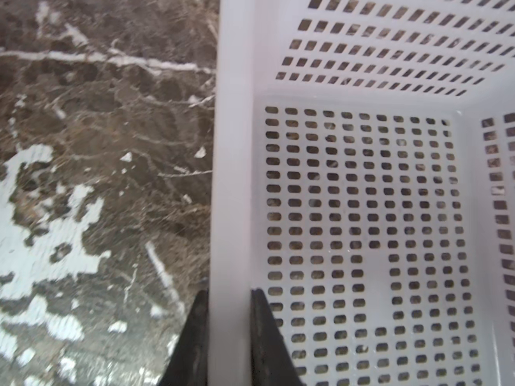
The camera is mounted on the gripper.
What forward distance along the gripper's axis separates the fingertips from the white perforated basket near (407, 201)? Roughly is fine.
0.11m forward.
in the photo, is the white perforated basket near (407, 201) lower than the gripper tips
No.
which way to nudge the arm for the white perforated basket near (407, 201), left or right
Right.
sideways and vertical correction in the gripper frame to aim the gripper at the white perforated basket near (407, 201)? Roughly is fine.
0.15m right, then 0.04m down.
